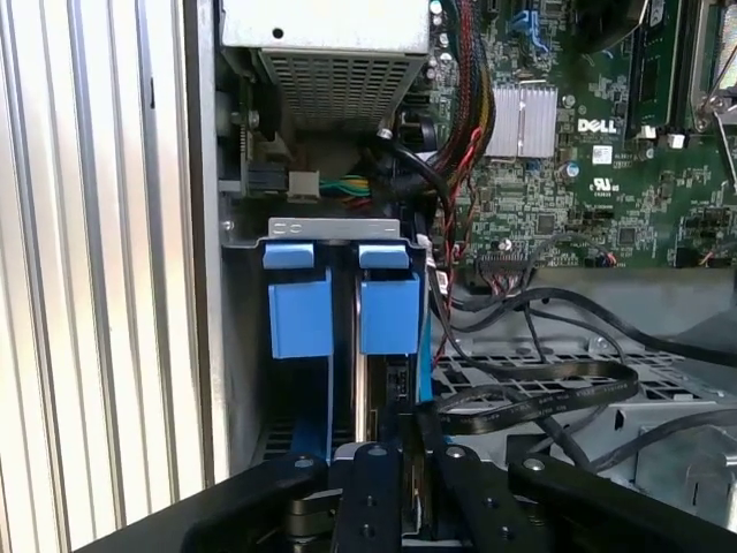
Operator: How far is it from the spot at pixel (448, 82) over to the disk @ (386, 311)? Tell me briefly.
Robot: About 18 centimeters, straight-line.
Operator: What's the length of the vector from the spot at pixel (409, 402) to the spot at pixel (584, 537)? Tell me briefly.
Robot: Just about 9 centimeters.
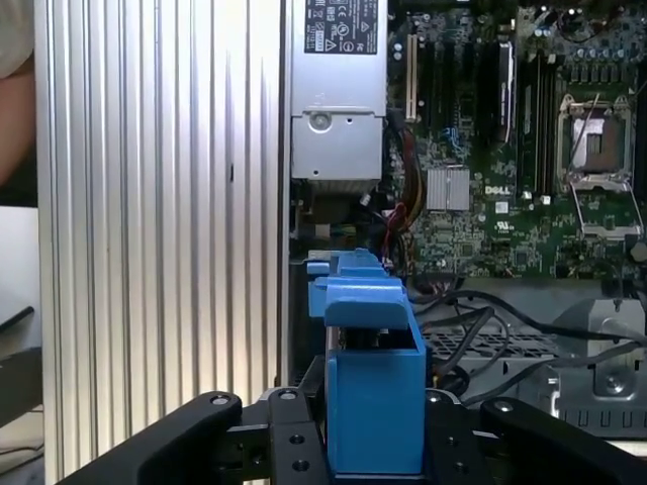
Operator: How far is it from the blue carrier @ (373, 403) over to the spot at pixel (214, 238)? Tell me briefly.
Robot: About 37 centimeters, straight-line.
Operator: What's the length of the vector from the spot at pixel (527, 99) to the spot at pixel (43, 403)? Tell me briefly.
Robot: Just about 62 centimeters.
